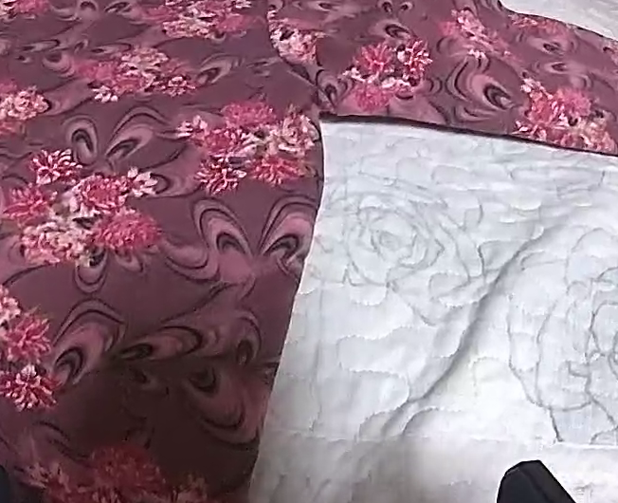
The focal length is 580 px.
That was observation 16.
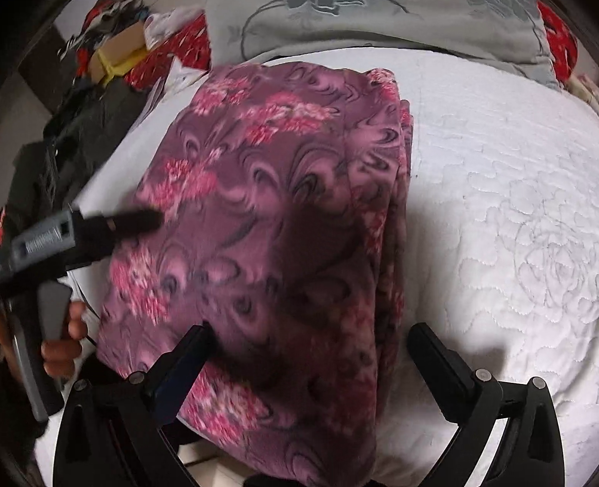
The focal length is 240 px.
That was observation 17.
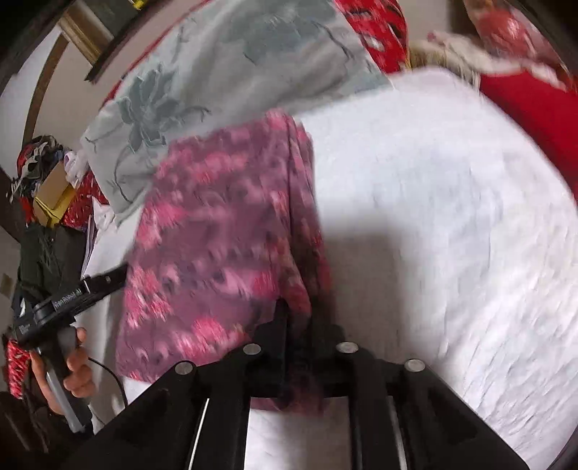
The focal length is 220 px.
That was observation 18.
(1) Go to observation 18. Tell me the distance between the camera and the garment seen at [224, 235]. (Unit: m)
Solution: 0.153 metres
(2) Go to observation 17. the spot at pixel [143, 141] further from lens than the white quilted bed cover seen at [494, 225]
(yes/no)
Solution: yes
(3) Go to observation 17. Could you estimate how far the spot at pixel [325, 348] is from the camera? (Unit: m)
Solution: 0.079 metres
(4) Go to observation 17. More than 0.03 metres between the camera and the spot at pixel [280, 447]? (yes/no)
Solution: yes
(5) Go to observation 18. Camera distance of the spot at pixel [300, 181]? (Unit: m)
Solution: 0.172 metres
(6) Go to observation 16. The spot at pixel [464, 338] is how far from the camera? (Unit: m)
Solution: 0.210 metres
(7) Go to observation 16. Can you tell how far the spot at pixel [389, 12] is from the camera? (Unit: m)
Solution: 0.326 metres
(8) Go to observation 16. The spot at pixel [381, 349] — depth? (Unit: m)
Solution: 0.206 metres
